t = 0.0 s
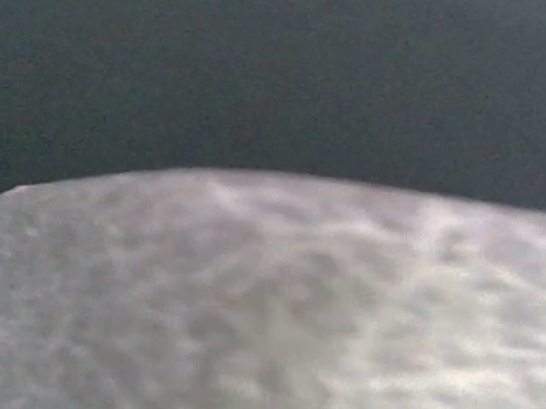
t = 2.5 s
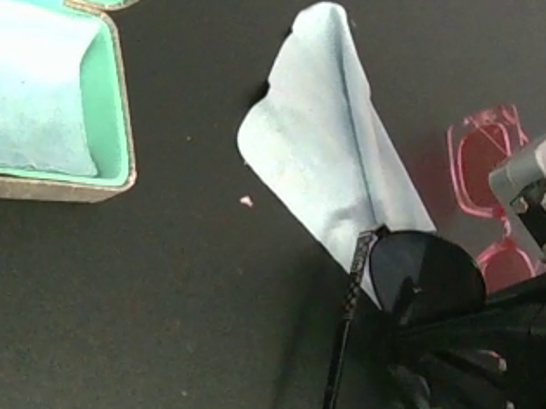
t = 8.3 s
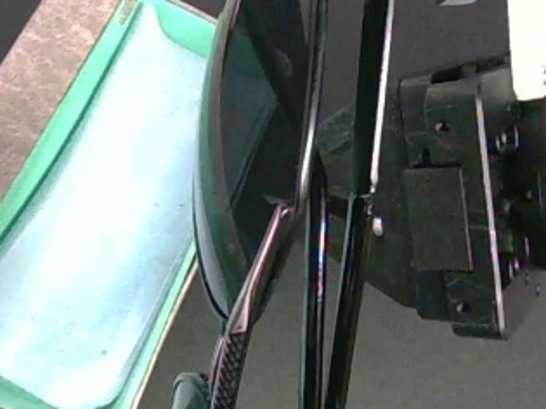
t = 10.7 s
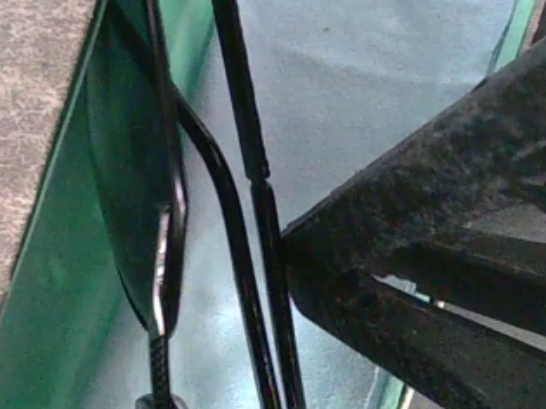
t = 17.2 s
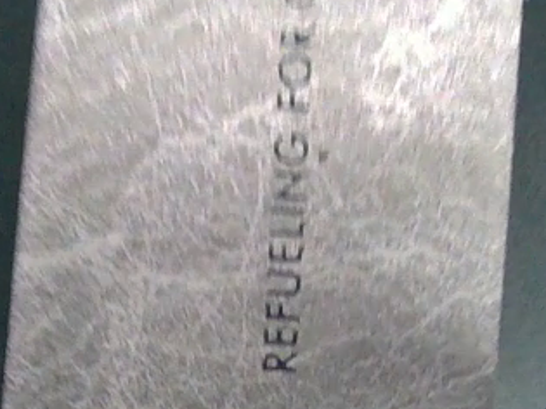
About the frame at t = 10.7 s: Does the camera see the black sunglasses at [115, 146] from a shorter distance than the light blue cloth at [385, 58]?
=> yes
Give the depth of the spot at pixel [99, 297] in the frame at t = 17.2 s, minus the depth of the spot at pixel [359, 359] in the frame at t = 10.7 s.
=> -2.3 in
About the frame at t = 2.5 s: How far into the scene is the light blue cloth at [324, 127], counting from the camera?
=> around 13.4 in
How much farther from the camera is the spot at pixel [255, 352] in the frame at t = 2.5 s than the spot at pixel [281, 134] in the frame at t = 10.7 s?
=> 4.5 in
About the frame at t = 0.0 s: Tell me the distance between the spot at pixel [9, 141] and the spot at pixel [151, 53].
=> around 1.1 in
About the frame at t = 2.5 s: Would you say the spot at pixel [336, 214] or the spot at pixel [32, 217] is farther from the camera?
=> the spot at pixel [336, 214]
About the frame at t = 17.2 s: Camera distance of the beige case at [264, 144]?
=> around 3.5 in
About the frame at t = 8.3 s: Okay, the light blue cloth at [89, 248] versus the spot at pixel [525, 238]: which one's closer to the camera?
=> the spot at pixel [525, 238]
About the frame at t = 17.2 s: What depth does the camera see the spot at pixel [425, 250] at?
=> around 3.6 in
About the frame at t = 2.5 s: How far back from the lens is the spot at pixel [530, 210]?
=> around 9.9 in
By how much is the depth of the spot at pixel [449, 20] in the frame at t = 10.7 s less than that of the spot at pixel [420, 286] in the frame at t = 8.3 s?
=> 1.7 in
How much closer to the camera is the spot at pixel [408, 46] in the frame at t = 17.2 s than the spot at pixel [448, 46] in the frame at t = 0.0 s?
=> 2.3 in
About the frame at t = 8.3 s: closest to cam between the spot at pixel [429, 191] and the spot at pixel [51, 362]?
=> the spot at pixel [429, 191]
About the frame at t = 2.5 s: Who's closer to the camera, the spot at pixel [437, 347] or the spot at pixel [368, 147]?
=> the spot at pixel [437, 347]
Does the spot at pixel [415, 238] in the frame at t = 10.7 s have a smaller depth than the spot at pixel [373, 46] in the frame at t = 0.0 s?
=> yes
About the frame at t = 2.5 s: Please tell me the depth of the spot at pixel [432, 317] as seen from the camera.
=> around 12.7 in
